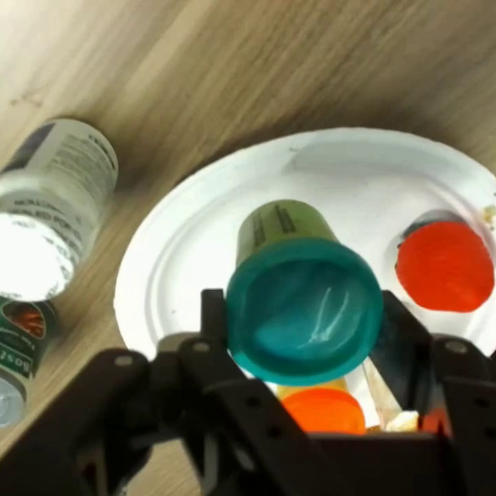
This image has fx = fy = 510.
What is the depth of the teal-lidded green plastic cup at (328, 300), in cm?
15.5
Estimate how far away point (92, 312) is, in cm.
30.7
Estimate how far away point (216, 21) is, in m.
0.211
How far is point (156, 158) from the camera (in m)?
0.247
